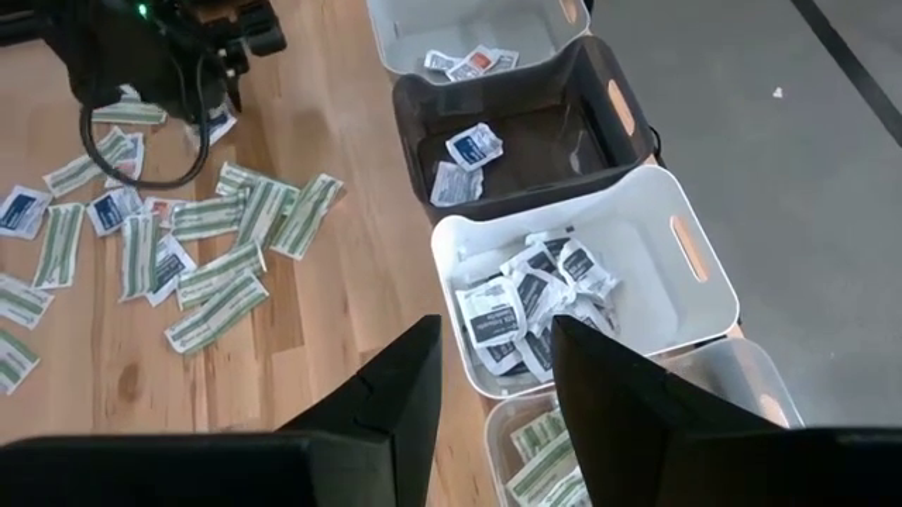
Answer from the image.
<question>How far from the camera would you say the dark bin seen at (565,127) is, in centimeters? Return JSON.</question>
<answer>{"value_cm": 46.1}</answer>
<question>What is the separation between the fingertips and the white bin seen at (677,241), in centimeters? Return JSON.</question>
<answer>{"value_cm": 30.0}</answer>
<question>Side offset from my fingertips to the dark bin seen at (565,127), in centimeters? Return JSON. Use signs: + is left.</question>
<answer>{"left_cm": -9.6}</answer>
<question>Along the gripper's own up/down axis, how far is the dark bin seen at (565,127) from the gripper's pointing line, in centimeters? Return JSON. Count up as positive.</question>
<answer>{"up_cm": 1.2}</answer>
